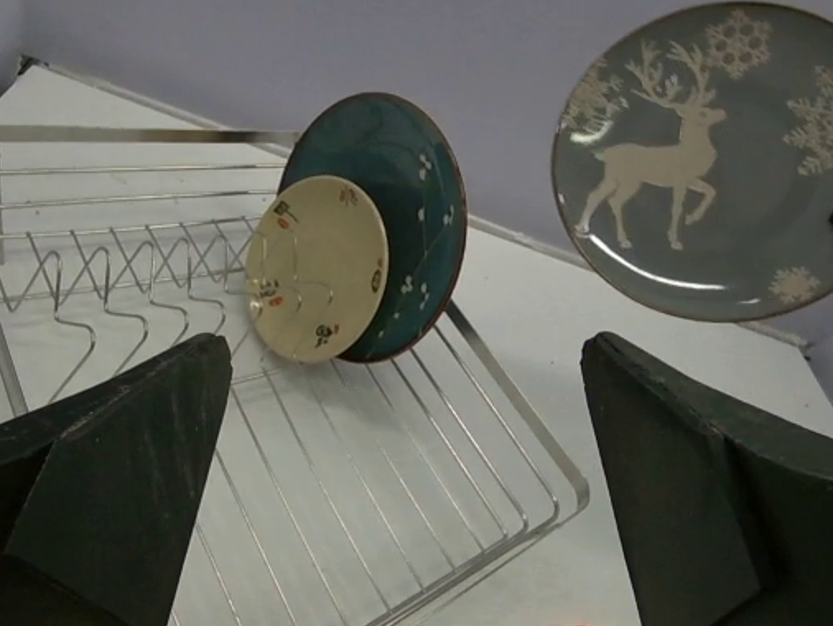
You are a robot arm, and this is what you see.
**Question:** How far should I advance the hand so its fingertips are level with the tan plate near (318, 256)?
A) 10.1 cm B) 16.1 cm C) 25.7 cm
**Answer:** C)

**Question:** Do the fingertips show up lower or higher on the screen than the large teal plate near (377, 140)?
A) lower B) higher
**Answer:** A)

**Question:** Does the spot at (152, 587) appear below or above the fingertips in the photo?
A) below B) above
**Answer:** A)

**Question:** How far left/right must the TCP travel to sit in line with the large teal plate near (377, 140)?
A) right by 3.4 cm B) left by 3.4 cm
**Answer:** B)

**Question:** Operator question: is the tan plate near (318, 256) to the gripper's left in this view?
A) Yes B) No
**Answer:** A)

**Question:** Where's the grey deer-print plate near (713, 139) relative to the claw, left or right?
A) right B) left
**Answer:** A)

